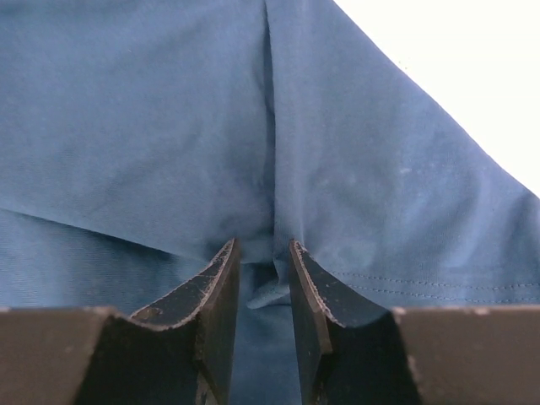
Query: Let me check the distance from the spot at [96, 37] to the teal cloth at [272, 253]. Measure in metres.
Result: 0.122
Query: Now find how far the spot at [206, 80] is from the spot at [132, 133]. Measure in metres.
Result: 0.041
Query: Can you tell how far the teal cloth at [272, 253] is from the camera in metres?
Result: 0.155
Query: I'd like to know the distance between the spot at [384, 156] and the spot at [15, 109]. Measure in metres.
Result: 0.164
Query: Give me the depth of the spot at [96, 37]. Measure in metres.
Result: 0.141
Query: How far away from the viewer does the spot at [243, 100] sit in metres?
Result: 0.151
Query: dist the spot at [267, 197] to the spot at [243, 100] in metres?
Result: 0.046
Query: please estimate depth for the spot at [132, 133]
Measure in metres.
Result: 0.143
